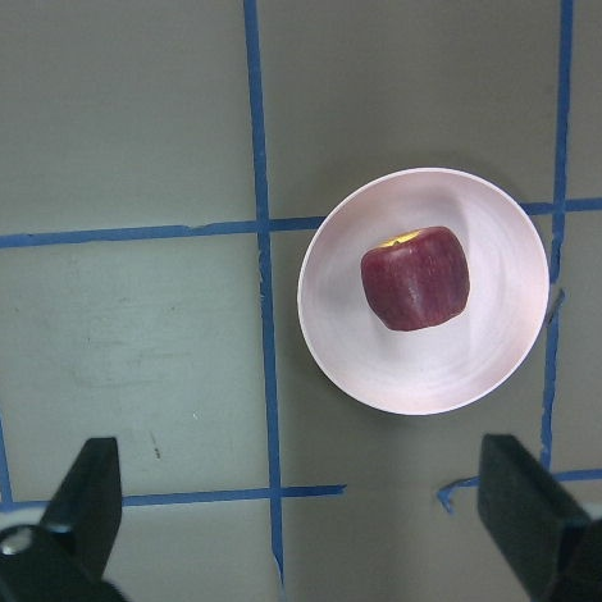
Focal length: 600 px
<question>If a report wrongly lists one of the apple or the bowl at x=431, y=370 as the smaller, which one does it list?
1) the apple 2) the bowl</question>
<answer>2) the bowl</answer>
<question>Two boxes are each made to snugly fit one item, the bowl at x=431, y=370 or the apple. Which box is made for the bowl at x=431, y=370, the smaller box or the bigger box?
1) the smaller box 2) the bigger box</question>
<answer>2) the bigger box</answer>
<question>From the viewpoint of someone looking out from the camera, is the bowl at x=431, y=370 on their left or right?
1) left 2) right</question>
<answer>2) right</answer>
